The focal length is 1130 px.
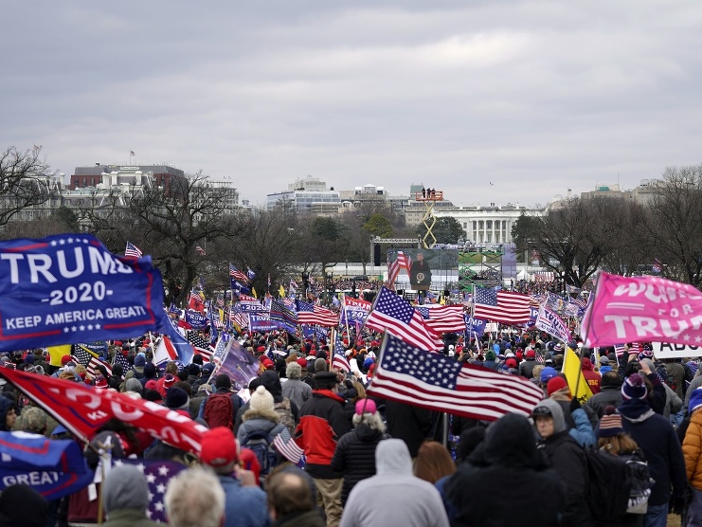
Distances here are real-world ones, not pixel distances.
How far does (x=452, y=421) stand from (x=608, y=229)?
66070mm

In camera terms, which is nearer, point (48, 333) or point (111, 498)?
point (111, 498)

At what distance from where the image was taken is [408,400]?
7759mm

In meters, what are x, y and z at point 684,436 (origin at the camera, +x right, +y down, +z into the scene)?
(2.83, 1.47, 9.52)

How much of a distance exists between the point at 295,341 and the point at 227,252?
4123 centimetres

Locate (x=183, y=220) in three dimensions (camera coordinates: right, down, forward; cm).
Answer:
(-872, -224, 5887)

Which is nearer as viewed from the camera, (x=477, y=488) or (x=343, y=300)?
(x=477, y=488)

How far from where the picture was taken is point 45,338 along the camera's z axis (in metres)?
8.26

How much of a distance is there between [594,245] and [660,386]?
6187 cm

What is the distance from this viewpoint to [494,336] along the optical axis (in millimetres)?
32634

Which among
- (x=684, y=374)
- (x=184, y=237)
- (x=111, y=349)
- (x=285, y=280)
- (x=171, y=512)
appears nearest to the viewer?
(x=171, y=512)

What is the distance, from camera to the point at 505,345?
81.3 feet

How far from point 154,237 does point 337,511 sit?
50141mm

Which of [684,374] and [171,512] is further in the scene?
[684,374]

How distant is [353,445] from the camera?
8.83 metres

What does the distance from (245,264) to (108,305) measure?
62.6 m

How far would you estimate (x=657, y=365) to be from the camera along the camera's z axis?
1659 centimetres

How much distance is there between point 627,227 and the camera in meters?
73.0

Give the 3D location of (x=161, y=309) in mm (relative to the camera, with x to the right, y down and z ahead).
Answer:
(-1483, 360, 8863)

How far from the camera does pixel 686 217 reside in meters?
62.5

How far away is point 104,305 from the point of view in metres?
8.57

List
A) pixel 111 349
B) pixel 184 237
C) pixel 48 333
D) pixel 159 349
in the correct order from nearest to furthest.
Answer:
1. pixel 48 333
2. pixel 159 349
3. pixel 111 349
4. pixel 184 237

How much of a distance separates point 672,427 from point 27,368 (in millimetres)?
10363
